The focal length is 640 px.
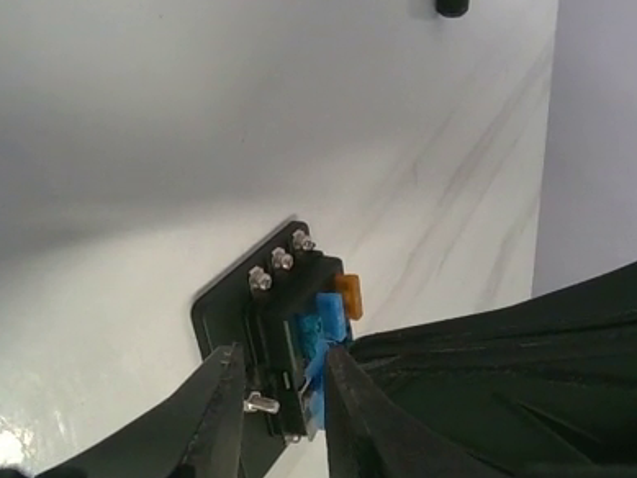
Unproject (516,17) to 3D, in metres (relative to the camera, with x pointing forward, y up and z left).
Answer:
(0.517, 0.172, -0.154)

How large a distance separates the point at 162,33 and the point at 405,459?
147 millimetres

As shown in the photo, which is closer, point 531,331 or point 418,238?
point 531,331

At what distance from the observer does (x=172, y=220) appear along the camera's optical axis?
198mm

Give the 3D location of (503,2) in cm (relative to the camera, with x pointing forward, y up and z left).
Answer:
(48.2, 17.1, -13.4)

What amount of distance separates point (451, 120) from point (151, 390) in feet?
0.92

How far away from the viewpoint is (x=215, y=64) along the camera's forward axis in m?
0.21

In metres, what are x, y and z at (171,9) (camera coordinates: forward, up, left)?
(0.188, 0.067, 0.043)

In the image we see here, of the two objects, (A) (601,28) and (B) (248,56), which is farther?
(A) (601,28)

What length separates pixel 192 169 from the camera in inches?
7.99

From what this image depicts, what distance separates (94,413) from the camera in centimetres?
17.7

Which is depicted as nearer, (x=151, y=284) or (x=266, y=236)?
(x=151, y=284)

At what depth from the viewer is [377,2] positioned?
0.30 metres

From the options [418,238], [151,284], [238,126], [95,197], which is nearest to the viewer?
[95,197]

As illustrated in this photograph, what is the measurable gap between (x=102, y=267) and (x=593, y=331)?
0.13 metres

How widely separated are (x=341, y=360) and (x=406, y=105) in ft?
0.79

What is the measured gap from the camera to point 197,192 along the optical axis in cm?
20.6

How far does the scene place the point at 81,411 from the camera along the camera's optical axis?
17.3cm

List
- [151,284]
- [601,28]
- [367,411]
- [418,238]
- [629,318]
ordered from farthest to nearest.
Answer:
[601,28] > [418,238] > [151,284] > [629,318] > [367,411]

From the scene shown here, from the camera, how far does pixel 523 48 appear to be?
1.795 ft

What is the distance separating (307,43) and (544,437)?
17.0cm

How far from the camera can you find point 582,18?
648mm

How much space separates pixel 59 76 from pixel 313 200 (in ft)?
0.43
